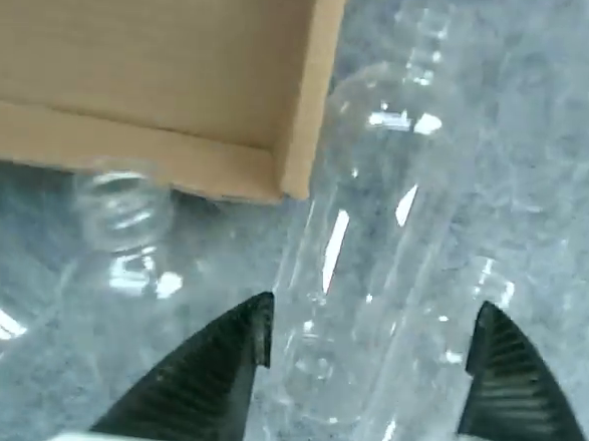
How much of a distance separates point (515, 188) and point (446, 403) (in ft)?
0.282

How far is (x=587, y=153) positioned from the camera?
0.135 metres

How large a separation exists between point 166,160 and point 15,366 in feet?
0.365

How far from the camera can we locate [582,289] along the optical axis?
0.492 feet

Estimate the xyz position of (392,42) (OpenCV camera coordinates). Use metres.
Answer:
(0.028, -0.051, 0.128)

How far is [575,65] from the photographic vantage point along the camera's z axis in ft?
0.417

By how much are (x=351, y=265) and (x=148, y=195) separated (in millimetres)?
71

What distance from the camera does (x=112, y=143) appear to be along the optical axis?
127mm

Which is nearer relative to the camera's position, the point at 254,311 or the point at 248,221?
the point at 254,311

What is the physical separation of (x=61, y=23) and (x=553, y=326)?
18.4 cm

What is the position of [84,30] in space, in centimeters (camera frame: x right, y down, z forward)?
(-5.9, -5.4, 13.2)

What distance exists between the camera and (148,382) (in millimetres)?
89

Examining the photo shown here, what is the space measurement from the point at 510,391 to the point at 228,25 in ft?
0.376

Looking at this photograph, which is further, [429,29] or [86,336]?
[86,336]

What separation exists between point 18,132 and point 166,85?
0.040 m

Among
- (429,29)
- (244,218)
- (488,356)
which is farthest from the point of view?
(244,218)

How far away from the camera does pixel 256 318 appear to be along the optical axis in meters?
0.112

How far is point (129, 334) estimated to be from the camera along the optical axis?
6.59 inches

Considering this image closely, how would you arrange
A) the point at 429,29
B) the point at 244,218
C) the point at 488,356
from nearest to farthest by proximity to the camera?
1. the point at 488,356
2. the point at 429,29
3. the point at 244,218

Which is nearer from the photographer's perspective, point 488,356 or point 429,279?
point 488,356

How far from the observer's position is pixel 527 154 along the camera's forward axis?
0.136m

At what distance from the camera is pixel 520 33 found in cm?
12.5

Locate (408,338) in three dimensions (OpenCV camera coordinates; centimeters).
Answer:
(4.1, 4.2, 16.1)
